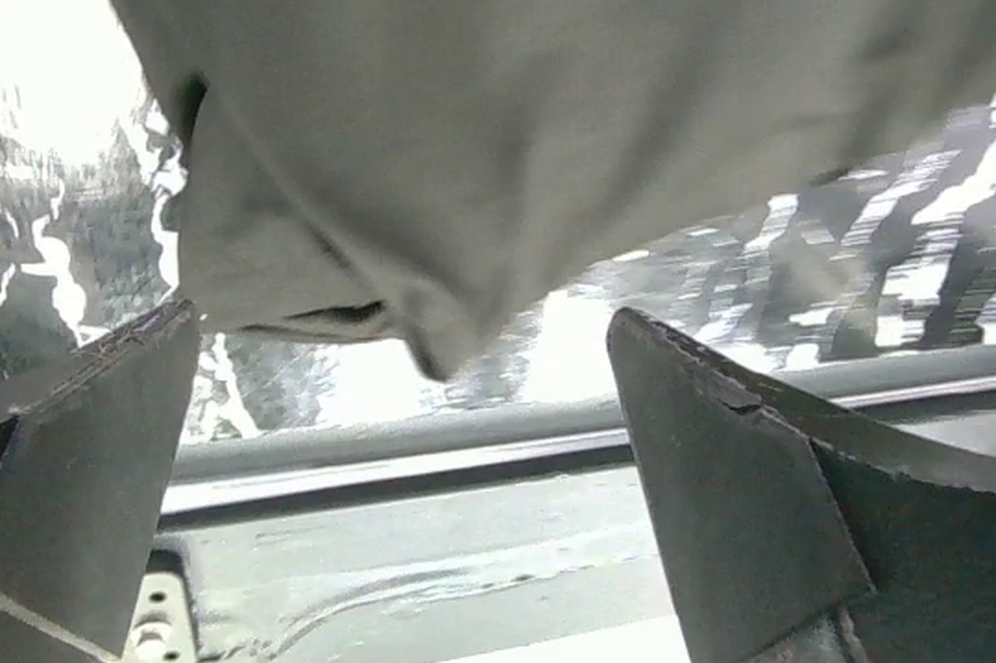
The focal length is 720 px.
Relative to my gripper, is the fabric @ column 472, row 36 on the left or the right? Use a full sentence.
With respect to the fingers, the fabric @ column 472, row 36 is located on the right.

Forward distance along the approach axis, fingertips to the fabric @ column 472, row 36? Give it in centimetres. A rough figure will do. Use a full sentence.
The axial distance from the jaws to the fabric @ column 472, row 36 is 6 cm.

